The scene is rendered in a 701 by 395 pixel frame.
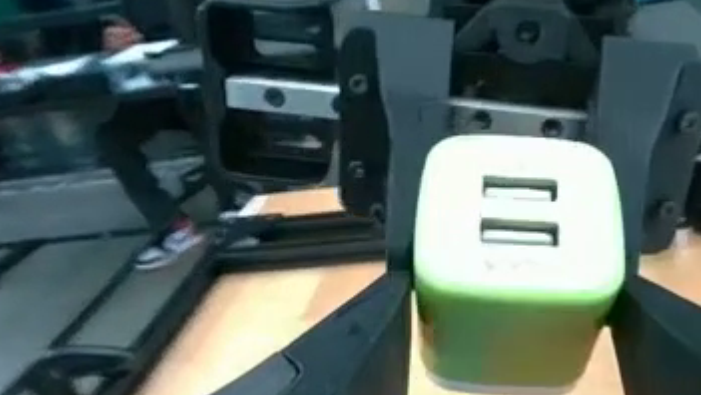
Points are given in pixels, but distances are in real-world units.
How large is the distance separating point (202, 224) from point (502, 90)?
9.110ft

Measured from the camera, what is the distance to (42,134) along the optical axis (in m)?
3.679

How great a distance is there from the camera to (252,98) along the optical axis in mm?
197

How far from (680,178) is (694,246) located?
0.394m

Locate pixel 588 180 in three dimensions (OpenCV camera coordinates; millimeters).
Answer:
(39, -3, 102)

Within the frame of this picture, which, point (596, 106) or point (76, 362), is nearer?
point (596, 106)

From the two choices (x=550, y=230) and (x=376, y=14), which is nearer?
(x=550, y=230)

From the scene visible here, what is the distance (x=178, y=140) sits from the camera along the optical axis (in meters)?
3.306

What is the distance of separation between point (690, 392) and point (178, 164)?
11.157ft

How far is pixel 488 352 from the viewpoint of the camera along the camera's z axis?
0.344 feet

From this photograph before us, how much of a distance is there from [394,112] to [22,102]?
2141mm

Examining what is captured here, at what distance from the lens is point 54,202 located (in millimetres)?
3550

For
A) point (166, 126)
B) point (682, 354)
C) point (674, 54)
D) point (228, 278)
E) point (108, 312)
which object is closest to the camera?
point (682, 354)

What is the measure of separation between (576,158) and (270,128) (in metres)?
0.120

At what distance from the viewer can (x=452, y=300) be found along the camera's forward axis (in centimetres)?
9.6

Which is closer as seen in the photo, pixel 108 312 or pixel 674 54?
pixel 674 54

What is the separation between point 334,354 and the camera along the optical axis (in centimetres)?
7.7

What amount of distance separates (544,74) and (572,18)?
0.017 meters

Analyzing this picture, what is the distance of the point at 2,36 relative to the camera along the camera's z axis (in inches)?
134.85

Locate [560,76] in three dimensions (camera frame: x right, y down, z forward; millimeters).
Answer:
(59, -34, 176)

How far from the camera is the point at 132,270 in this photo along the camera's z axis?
2.663 metres

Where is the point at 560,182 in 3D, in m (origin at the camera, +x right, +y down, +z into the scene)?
(0.034, -0.002, 0.103)

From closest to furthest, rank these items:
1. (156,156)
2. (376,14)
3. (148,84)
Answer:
(376,14), (148,84), (156,156)
